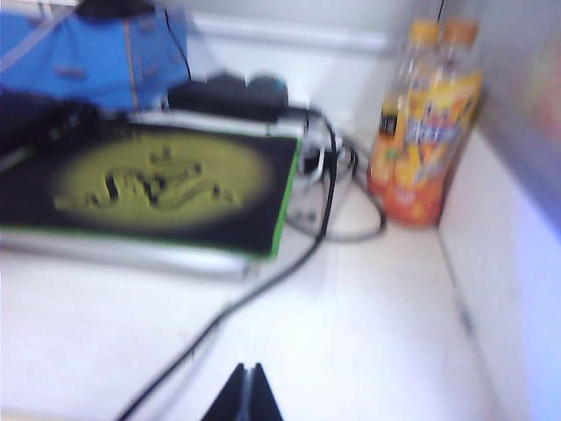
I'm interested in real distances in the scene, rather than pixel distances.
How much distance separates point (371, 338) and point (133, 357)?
7.33 inches

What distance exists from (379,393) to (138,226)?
0.744 ft

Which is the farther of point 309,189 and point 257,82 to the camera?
point 257,82

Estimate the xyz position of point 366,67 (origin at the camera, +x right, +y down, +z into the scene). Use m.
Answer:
(0.133, -0.233, 0.656)

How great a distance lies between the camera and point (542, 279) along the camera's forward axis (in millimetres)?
258

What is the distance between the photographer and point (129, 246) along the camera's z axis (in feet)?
1.04

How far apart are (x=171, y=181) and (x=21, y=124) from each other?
0.18m

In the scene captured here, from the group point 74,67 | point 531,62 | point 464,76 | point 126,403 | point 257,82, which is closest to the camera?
point 126,403

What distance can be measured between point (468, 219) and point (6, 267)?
0.43 m

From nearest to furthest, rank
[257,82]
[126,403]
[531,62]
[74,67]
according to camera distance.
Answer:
1. [126,403]
2. [531,62]
3. [74,67]
4. [257,82]

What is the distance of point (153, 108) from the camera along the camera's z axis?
558mm

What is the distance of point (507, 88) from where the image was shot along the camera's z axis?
0.35 m

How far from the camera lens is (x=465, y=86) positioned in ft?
1.25

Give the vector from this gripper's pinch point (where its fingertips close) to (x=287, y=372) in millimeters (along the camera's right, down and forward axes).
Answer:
(10, 84, 201)

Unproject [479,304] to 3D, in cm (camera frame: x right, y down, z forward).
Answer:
(16.4, 8.1, 34.0)

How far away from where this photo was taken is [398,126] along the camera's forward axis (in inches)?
17.95

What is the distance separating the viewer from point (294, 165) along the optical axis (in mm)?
438

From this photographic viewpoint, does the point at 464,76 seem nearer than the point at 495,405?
No

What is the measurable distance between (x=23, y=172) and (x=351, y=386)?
14.21 inches

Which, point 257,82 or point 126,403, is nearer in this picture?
point 126,403

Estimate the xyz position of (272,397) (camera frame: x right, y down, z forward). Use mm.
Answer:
(-3, 39, 82)

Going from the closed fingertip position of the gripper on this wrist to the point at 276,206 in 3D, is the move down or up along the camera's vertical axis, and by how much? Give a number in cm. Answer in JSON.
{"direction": "up", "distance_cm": 4.0}

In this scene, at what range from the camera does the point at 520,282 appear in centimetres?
28.3

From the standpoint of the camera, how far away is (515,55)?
34.0cm

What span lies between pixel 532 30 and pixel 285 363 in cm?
32.7

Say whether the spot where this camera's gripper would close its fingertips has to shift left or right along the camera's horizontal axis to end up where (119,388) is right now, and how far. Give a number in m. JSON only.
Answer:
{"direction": "left", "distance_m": 0.105}

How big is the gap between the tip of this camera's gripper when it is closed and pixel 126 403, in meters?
0.22
